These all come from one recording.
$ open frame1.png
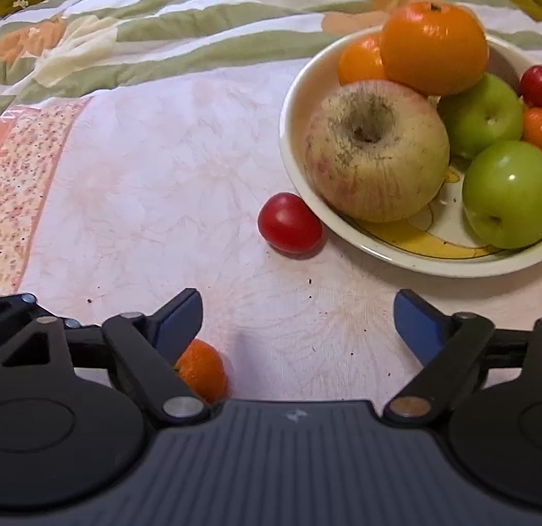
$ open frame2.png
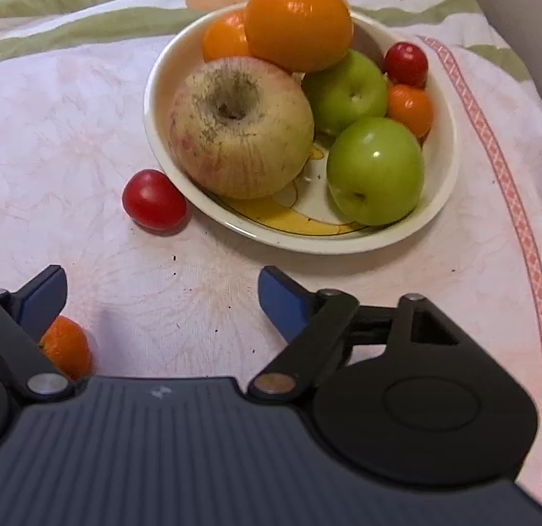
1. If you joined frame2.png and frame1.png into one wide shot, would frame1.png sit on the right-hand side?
No.
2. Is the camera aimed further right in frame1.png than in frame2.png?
No.
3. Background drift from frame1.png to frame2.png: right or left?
Left.
